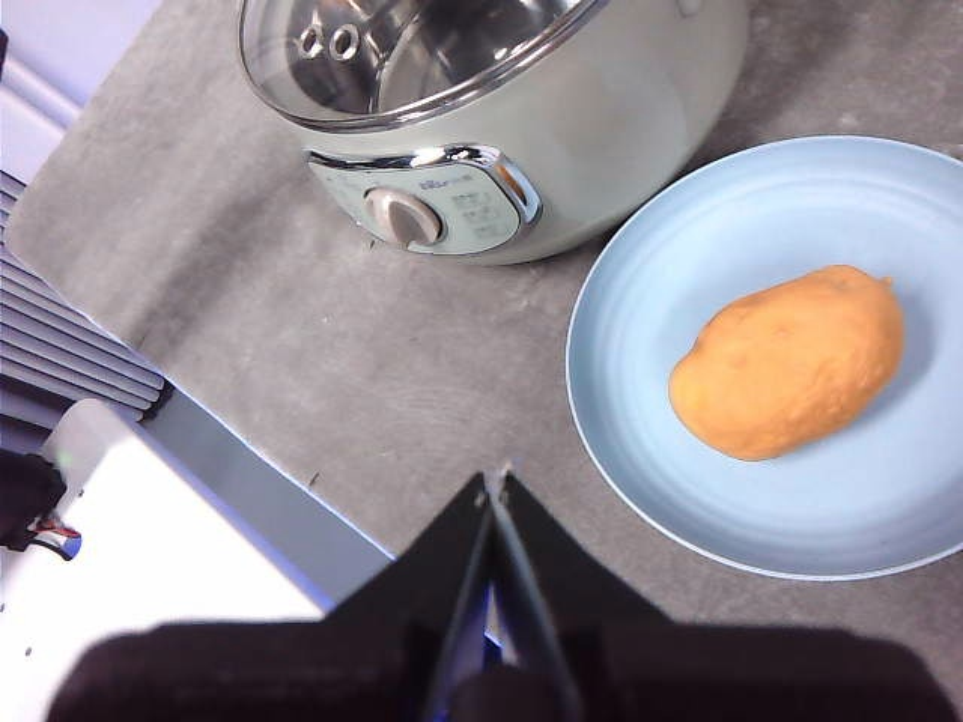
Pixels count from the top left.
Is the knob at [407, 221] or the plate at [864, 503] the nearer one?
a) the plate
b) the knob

a

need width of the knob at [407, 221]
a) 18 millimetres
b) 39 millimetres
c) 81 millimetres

b

